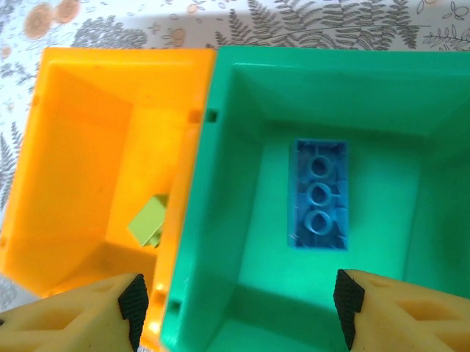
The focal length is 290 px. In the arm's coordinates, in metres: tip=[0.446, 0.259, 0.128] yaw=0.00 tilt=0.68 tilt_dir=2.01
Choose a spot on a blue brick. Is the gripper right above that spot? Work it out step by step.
Blue brick: pixel (319, 195)
Going straight down, the gripper lands at: (290, 254)
Error right in the picture ≈ 0.023 m
Error up in the picture ≈ 0.035 m
Picture right, in the arm's axes = (cos(yaw), sin(yaw)) = (cos(0.00), sin(0.00)) = (1.000, 0.000)
Picture up, in the arm's axes = (-sin(yaw), cos(yaw)) = (0.000, 1.000)
Move = error right · picture right + error up · picture up = 0.023 · (1.000, 0.000) + 0.035 · (0.000, 1.000) = (0.023, 0.035) m
Goal = tip + move = (0.446, 0.259) + (0.023, 0.035) = (0.469, 0.294) m
Distance to move = √(0.023² + 0.035²) = 0.042 m
Lined up (within 0.02 m)? 0.042 ≥ 0.02, so no
